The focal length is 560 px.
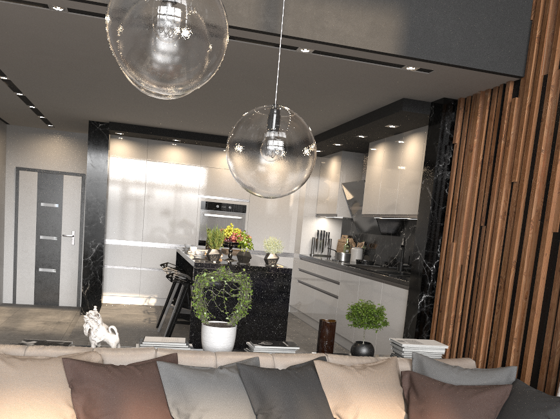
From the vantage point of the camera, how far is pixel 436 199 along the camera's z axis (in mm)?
4654

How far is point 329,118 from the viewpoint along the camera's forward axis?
5.94 meters

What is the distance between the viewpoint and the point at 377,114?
17.3 ft

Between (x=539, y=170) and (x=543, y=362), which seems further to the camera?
(x=539, y=170)

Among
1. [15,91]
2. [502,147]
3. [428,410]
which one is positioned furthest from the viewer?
[15,91]

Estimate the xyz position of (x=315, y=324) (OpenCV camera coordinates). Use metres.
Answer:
(0.46, 1.50, 7.23)

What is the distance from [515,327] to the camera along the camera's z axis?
141 inches

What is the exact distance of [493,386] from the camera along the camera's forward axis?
2.94 metres

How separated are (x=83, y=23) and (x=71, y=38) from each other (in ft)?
1.29

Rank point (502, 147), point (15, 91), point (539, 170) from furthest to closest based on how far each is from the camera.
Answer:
point (15, 91) > point (502, 147) > point (539, 170)

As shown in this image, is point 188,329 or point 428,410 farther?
point 188,329

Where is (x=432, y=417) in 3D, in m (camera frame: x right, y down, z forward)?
(0.79, 1.07, 2.80)

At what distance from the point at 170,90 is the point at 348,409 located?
2144mm

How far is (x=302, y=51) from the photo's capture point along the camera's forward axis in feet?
12.6

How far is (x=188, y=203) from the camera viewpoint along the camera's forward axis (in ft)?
26.5

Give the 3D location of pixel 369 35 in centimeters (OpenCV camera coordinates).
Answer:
(55, -105, 366)

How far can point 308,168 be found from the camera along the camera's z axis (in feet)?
4.86

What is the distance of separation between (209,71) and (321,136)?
5733 millimetres

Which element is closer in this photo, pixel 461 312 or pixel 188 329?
pixel 461 312

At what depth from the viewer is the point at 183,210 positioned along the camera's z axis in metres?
8.06

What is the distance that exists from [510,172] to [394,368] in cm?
167

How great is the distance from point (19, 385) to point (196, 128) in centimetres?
518

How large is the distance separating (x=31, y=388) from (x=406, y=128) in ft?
13.6
